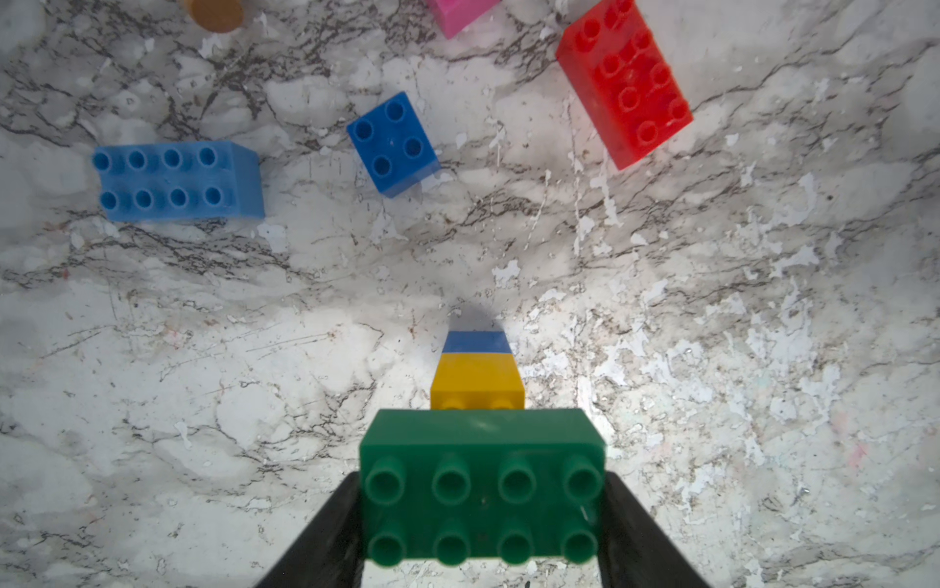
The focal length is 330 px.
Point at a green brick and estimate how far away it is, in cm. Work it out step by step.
Position in the image: (481, 482)
Opposite edges: (362, 487), (602, 487)
Apparent span = 602 - 362 = 240 px
Actual span ≈ 5.7 cm
Depth = focal length * actual span / apparent span = 330 * 5.7 / 240 = 7.8 cm
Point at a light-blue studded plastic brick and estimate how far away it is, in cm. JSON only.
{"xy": [171, 180], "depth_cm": 15.7}
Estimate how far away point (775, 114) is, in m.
0.17
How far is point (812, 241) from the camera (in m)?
0.18
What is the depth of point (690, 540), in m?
0.20
